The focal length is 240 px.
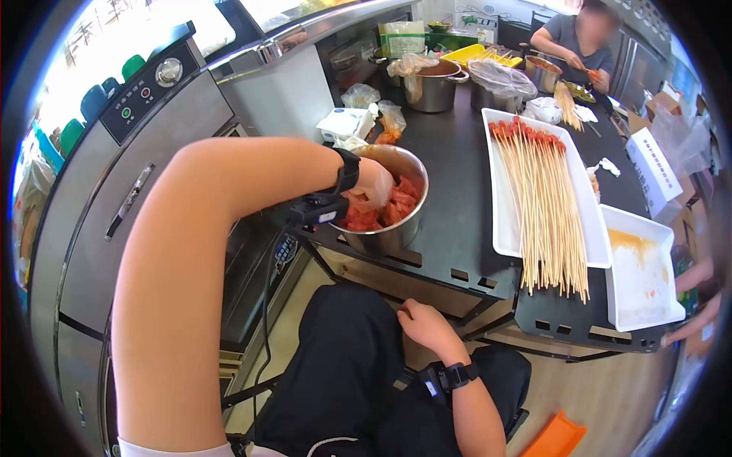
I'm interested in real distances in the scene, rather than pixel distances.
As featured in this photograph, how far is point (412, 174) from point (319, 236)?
0.644 feet

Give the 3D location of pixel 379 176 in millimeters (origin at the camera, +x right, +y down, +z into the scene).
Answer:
(11, -66, 288)

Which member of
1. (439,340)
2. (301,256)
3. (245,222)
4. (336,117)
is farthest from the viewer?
(245,222)

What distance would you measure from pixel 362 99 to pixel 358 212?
39.9cm

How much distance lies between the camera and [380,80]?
2.289 feet

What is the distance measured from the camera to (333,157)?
22.5 cm

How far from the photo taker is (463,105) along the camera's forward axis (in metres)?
0.553

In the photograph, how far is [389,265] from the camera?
0.377 meters

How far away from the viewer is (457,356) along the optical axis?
10.73 inches

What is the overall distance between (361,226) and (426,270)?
0.408 feet

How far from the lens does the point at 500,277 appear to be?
330 mm

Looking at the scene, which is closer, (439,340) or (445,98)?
(439,340)

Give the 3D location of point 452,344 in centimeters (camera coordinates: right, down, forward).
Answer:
(11.3, 16.0, 28.5)

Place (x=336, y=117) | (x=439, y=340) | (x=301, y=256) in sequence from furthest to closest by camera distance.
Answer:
(x=301, y=256) → (x=336, y=117) → (x=439, y=340)

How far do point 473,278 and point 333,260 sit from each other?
2.037 feet

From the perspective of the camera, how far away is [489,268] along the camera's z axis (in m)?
0.340

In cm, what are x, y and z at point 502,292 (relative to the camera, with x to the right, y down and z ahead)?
(20.6, 9.9, 31.7)

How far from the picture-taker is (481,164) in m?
0.473

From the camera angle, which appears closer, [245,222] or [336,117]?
[336,117]

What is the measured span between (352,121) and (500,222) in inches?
15.17

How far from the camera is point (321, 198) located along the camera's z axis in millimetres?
258

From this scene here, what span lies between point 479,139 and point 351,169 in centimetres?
44.9
